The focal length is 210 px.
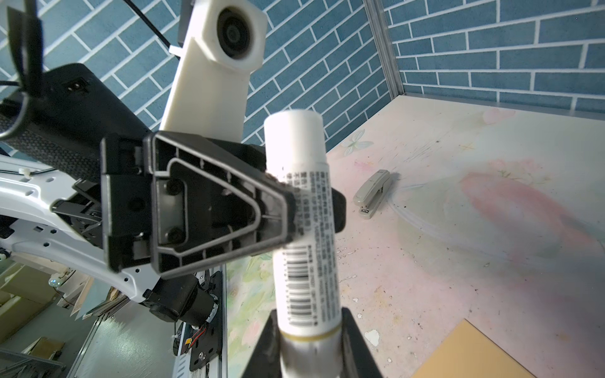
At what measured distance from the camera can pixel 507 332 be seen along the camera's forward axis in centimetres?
23.1

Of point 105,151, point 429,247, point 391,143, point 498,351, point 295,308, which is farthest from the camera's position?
point 391,143

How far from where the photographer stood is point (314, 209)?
73 mm

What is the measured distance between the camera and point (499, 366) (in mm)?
218

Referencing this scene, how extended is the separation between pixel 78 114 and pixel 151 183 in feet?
0.28

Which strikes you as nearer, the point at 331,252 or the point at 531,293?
the point at 331,252

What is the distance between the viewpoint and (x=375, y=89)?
0.72 meters

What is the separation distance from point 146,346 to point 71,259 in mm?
340

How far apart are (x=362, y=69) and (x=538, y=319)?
2.241 feet

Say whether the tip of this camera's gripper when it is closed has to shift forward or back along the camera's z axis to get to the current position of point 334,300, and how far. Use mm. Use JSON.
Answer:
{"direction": "back", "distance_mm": 18}

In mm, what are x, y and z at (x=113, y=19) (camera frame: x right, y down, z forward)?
(-414, -357, 455)

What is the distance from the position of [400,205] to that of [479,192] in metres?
0.12

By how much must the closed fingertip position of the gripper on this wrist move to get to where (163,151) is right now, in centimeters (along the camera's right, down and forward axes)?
(-6.6, -7.1, 0.5)

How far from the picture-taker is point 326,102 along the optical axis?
68.6 centimetres

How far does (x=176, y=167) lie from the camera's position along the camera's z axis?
9.6 cm

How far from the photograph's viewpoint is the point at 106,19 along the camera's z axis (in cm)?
45.2

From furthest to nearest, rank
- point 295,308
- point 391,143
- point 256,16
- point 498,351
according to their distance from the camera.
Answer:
point 391,143, point 498,351, point 256,16, point 295,308

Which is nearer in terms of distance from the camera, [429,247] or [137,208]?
[137,208]

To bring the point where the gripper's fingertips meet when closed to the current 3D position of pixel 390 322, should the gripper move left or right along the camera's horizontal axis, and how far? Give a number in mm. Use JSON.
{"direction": "right", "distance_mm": 115}

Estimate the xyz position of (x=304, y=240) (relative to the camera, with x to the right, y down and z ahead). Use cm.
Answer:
(-0.1, 1.4, 7.3)

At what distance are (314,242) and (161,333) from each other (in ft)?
2.18

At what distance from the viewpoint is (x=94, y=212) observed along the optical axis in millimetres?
203

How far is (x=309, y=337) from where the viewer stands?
0.238ft

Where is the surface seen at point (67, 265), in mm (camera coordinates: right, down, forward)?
(-361, 95, 320)

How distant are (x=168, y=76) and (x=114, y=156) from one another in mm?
559

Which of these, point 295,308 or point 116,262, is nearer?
point 295,308

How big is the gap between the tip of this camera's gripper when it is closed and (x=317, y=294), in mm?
29
